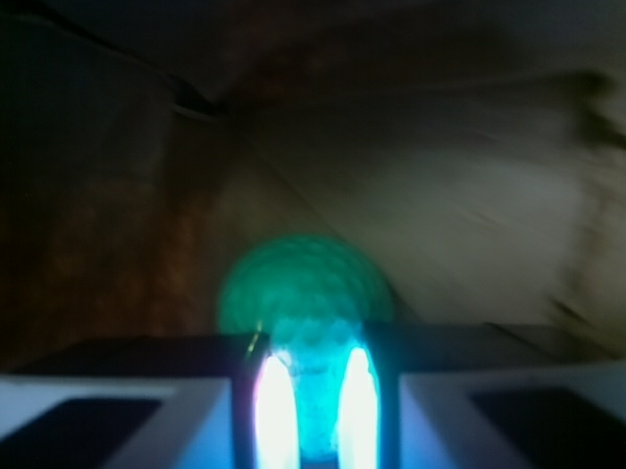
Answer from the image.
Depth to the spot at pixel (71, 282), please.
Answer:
Approximately 0.069 metres.
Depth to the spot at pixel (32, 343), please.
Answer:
Approximately 0.064 metres.
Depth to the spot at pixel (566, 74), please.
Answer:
Approximately 0.072 metres.
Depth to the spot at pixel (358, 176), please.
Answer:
Approximately 0.086 metres.
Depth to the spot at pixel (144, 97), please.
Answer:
Approximately 0.072 metres.
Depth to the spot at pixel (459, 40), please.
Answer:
Approximately 0.078 metres.
